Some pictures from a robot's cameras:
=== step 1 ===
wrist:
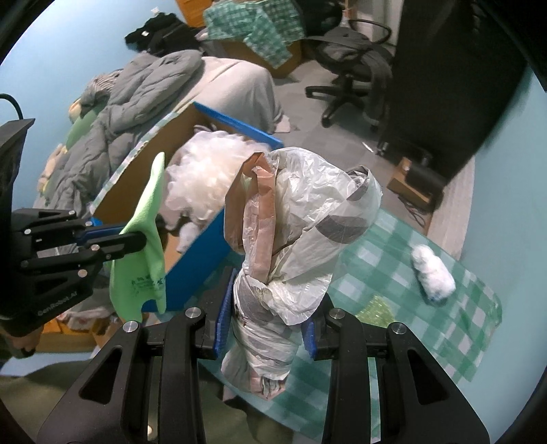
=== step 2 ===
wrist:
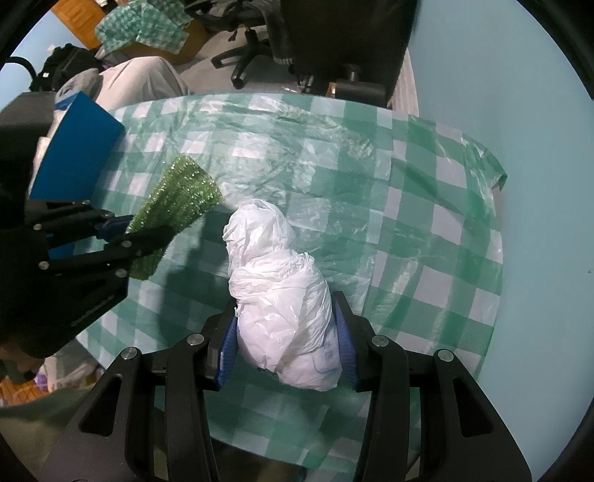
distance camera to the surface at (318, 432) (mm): 159
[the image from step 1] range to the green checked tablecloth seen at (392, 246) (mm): 293
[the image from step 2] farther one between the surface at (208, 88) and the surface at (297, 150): surface at (208, 88)
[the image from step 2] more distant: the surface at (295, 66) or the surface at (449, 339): surface at (295, 66)
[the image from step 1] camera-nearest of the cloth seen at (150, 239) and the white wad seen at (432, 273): cloth
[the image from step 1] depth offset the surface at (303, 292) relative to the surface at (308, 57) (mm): -1483
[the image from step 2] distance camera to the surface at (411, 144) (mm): 194
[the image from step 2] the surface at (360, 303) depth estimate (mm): 179
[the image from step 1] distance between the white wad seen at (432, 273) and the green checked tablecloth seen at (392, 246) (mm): 83
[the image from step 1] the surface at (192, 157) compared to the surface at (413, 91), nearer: surface at (192, 157)
